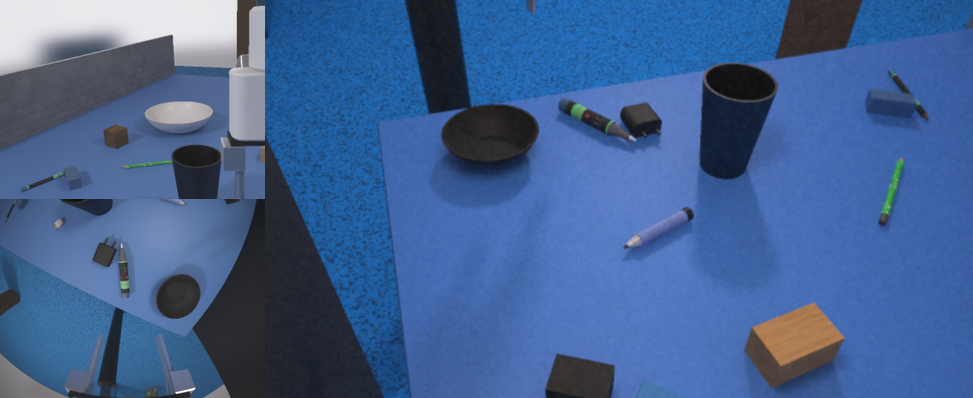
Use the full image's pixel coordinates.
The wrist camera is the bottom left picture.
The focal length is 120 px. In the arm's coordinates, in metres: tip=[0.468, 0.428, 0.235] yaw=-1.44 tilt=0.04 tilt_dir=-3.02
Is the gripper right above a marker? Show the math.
Marker: at (123, 274)
Going straight down, the gripper lands at: (130, 293)
Error right in the picture ≈ -0.014 m
Error up in the picture ≈ 0.050 m
Picture right, in the arm's axes = (cos(yaw), sin(yaw)) = (cos(-1.44), sin(-1.44)) = (0.130, -0.991)
Picture up, in the arm's axes = (-sin(yaw), cos(yaw)) = (0.991, 0.130)
Move = error right × picture right + error up × picture up = -0.014 × (0.130, -0.991) + 0.050 × (0.991, 0.130) = (0.048, 0.020) m
Target = tip + move = (0.468, 0.428) + (0.048, 0.020) = (0.516, 0.448) m
Distance to move = √(0.048² + 0.020²) = 0.052 m
Lined up (within 0.02 m)? 0.052 ≥ 0.02, so no
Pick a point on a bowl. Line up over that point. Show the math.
Bowl: at (178, 296)
Going straight down, the gripper lands at: (130, 293)
Error right in the picture ≈ 0.119 m
Error up in the picture ≈ -0.007 m
Picture right, in the arm's axes = (cos(yaw), sin(yaw)) = (cos(-1.44), sin(-1.44)) = (0.130, -0.991)
Picture up, in the arm's axes = (-sin(yaw), cos(yaw)) = (0.991, 0.130)
Move = error right × picture right + error up × picture up = 0.119 × (0.130, -0.991) + (-0.007) × (0.991, 0.130) = (0.009, -0.119) m
Target = tip + move = (0.468, 0.428) + (0.009, -0.119) = (0.477, 0.309) m
Distance to move = √(0.009² + (-0.119)²) = 0.119 m
Already lined up (within 0.02 m)? 0.119 ≥ 0.02, so no
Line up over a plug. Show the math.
Plug: at (104, 254)
Going straight down, the gripper lands at: (130, 293)
Error right in the picture ≈ -0.052 m
Error up in the picture ≈ 0.095 m
Picture right, in the arm's axes = (cos(yaw), sin(yaw)) = (cos(-1.44), sin(-1.44)) = (0.130, -0.991)
Picture up, in the arm's axes = (-sin(yaw), cos(yaw)) = (0.991, 0.130)
Move = error right × picture right + error up × picture up = -0.052 × (0.130, -0.991) + 0.095 × (0.991, 0.130) = (0.087, 0.064) m
Target = tip + move = (0.468, 0.428) + (0.087, 0.064) = (0.555, 0.492) m
Distance to move = √(0.087² + 0.064²) = 0.108 m
Already lined up (within 0.02 m)? 0.108 ≥ 0.02, so no
